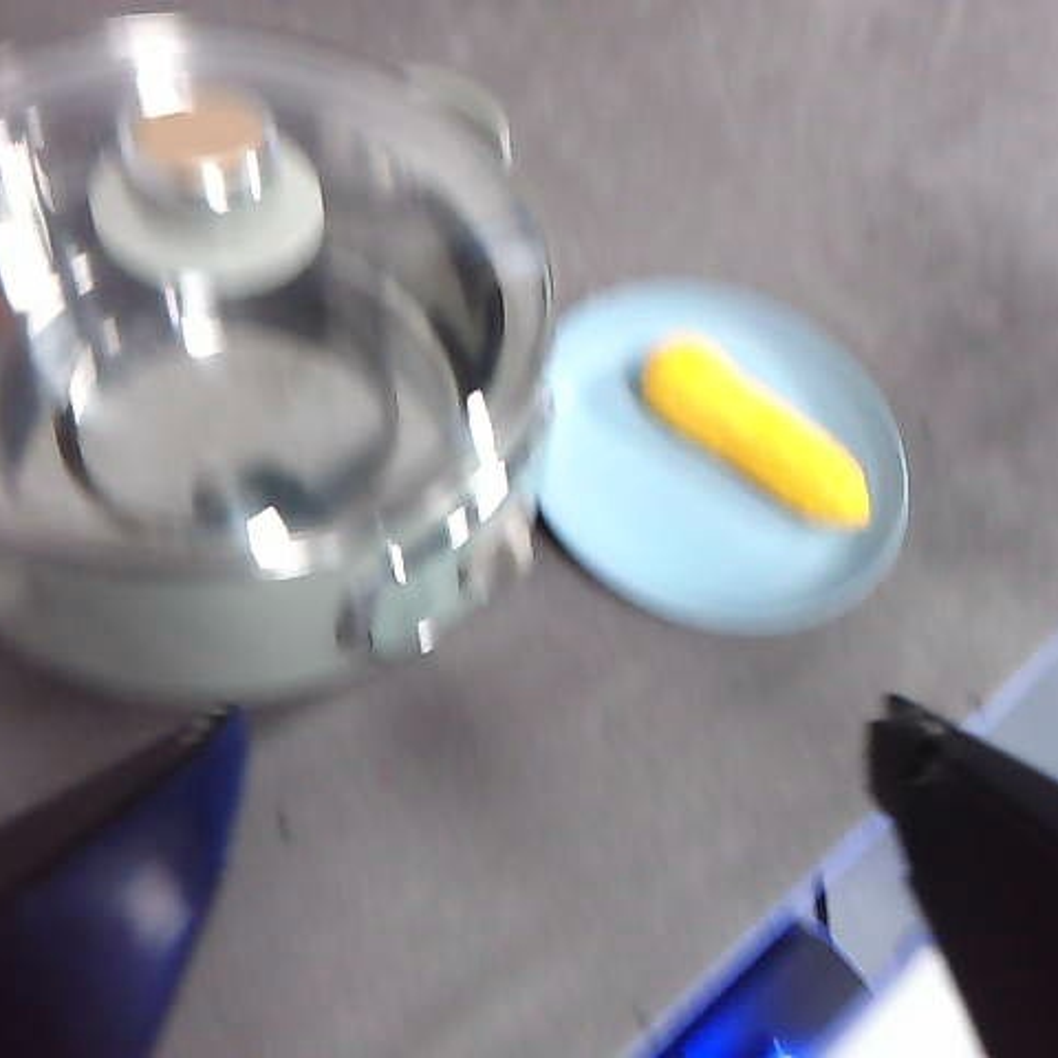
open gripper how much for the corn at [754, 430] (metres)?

About 0.042 m.

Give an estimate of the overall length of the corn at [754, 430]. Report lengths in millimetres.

It comes to about 134 mm.

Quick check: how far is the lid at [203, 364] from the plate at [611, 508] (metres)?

Roughly 0.196 m.

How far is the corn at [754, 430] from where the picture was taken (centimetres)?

Roughly 48.1 cm.

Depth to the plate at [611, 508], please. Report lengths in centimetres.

Around 47.9 cm.

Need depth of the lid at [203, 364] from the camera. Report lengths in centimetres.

The depth is 44.7 cm.

